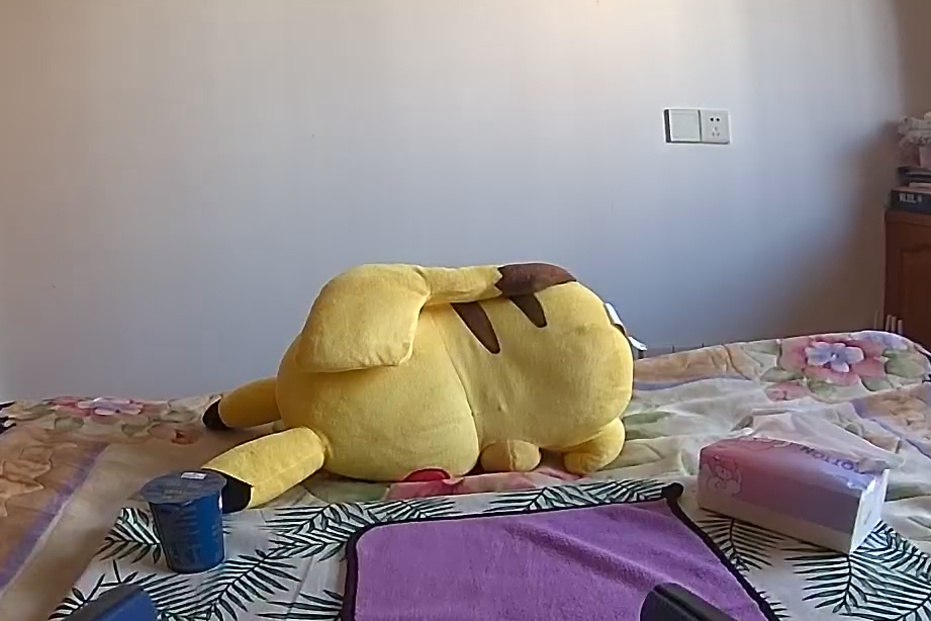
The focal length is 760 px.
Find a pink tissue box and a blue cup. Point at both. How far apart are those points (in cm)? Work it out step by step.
Pink tissue box: pixel (792, 491), depth ≈ 52.6 cm
Blue cup: pixel (187, 521), depth ≈ 53.5 cm
Difference in the image plane ≈ 45.9 cm
Depth difference = 53.5 - 52.6 = 0.9 cm
Total distance = √(difference in the image plane² + depth difference²) = √(45.9² + 0.9²) = 45.9 cm
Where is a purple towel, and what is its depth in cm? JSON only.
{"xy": [529, 607], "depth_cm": 47.5}
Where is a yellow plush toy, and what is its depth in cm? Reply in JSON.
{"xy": [458, 384], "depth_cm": 74.3}
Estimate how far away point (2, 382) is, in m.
1.763
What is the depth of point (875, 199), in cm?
162.9
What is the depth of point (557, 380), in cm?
74.1
